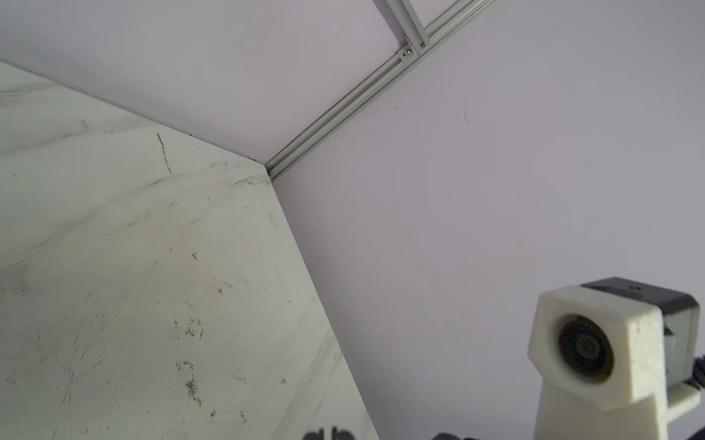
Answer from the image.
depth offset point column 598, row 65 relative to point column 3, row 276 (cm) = 35.2
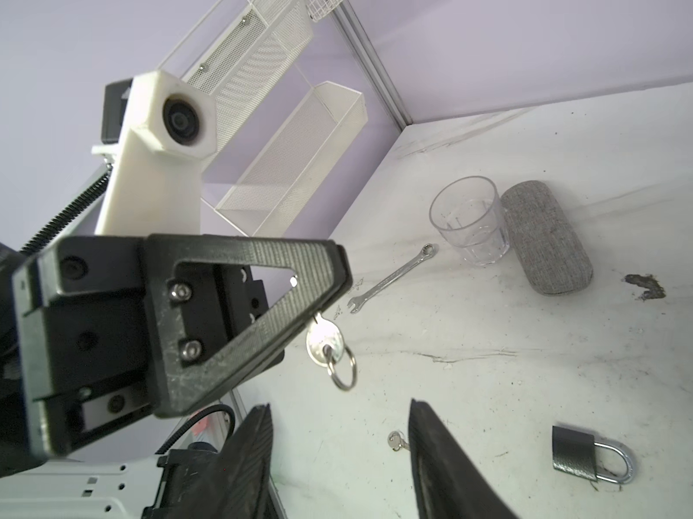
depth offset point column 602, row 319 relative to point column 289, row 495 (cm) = -10.5
